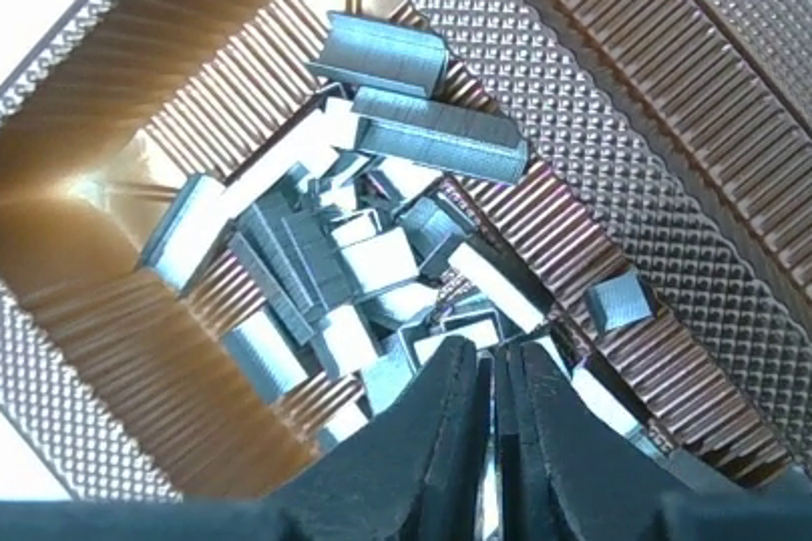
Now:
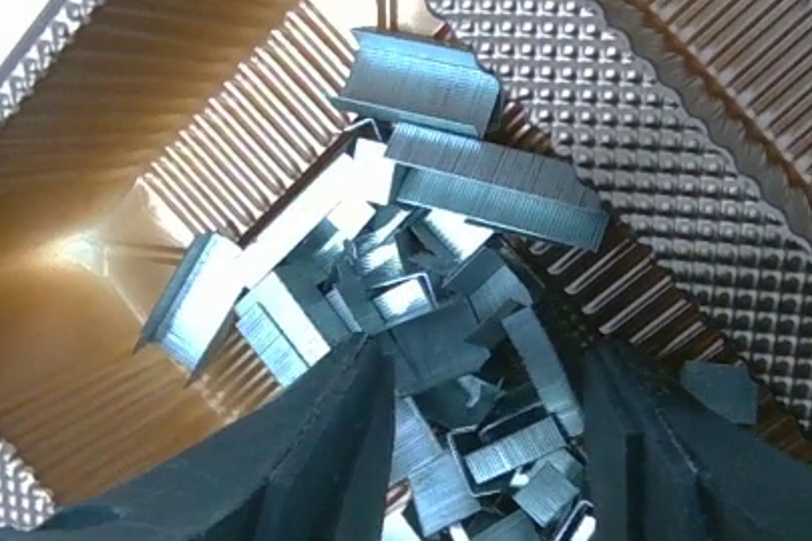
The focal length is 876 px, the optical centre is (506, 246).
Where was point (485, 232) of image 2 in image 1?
[429, 174]
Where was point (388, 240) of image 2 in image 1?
[347, 182]
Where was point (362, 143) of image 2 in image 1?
[332, 101]
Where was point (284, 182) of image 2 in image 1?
[264, 133]
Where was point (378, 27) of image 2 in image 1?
[346, 10]
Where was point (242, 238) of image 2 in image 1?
[226, 179]
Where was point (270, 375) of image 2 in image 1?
[249, 295]
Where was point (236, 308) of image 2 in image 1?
[220, 237]
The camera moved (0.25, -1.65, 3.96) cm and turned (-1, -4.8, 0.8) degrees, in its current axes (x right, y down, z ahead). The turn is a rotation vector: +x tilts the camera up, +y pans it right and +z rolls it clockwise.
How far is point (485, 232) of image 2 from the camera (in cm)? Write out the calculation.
Match in image 1: (429, 174)
Lens distortion: small
Corrected for the turn = (429, 174) rotated by (1, 4.8, -0.8) degrees = (501, 159)
Parallax in y = 159 - 232 = -73 px
Pixels from centre = 159 - 246 = -87 px
Depth = (focal length · move down - pixels from centre · move ahead) / parallax = (876 · (-1.65) - (-87) · 3.96) / (-73) = (-1445.4 - (-344.52)) / (-73) = -1100.88 / (-73) = 15.1 cm
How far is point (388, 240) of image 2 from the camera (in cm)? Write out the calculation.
Match in image 1: (347, 182)
Lens distortion: small
Corrected for the turn = (347, 182) rotated by (1, 4.8, -0.8) degrees = (421, 169)
Parallax in y = 169 - 240 = -71 px
Pixels from centre = 169 - 246 = -77 px
Depth = (focal length · move down - pixels from centre · move ahead) / parallax = (876 · (-1.65) - (-77) · 3.96) / (-71) = (-1445.4 - (-304.92)) / (-71) = -1140.48 / (-71) = 16.1 cm
